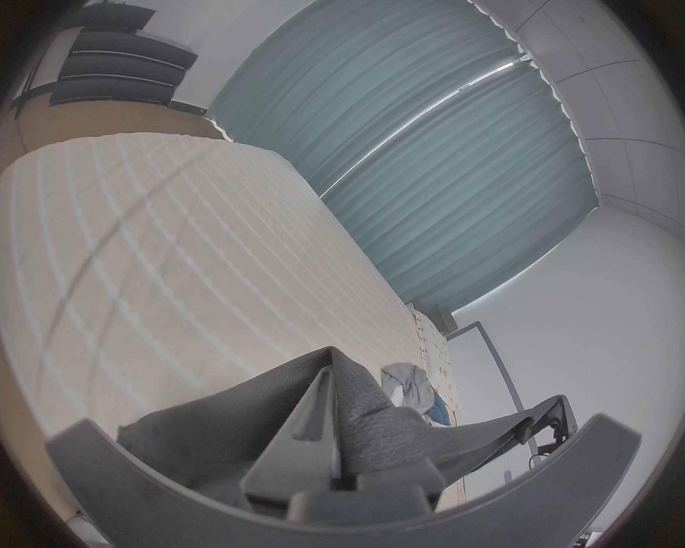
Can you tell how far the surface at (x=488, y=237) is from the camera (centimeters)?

136.1 cm

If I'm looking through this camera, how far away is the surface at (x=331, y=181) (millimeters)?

1453 mm

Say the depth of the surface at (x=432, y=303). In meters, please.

1.765 m

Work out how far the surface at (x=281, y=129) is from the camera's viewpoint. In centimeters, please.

132.4 cm

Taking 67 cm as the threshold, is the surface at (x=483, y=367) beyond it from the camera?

yes

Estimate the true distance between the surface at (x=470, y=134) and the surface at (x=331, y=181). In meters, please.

1.206 m

